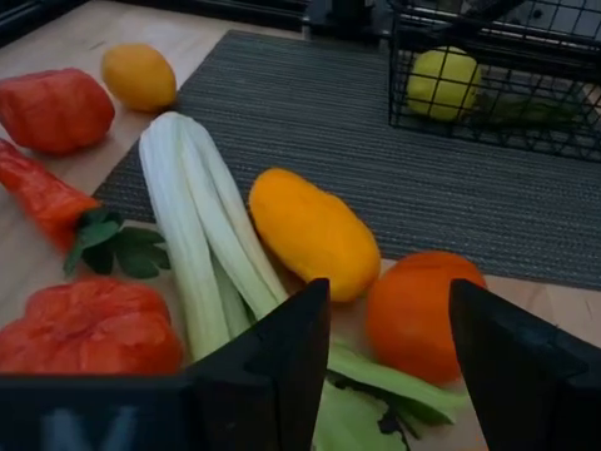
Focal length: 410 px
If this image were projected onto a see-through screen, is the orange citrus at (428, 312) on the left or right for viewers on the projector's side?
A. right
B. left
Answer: A. right
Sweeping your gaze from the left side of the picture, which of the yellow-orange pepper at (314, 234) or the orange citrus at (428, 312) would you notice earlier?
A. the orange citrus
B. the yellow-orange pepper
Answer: B. the yellow-orange pepper
